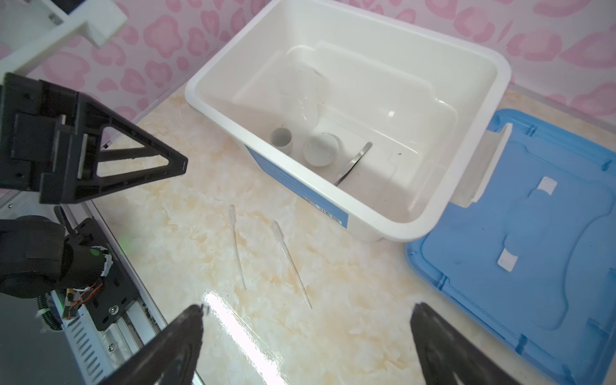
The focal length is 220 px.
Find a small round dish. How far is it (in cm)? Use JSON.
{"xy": [319, 146], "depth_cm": 40.1}
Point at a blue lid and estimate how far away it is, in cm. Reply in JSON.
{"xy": [537, 229], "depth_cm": 31.8}
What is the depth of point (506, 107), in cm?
40.5
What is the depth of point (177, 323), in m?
0.079
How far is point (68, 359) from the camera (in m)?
0.337
